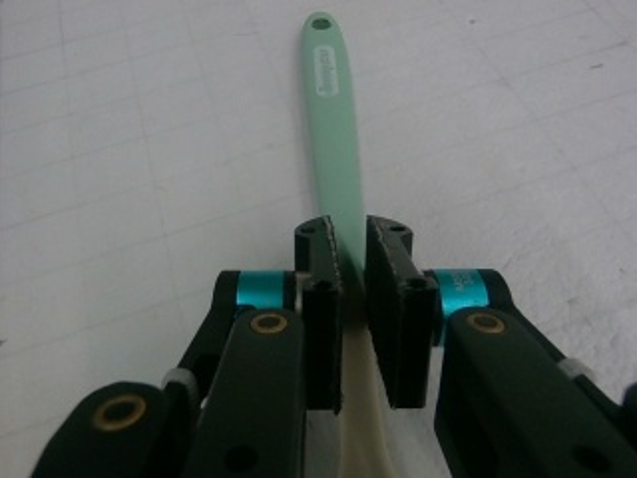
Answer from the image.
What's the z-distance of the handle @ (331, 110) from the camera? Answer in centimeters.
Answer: About 13.8 cm.
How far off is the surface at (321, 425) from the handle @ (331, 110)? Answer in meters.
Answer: About 0.094 m.
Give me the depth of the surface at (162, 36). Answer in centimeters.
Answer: About 16.1 cm.
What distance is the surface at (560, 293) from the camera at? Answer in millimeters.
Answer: About 111 mm.
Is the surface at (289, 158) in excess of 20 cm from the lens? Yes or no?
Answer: No.
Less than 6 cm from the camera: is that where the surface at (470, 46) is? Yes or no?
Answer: No.
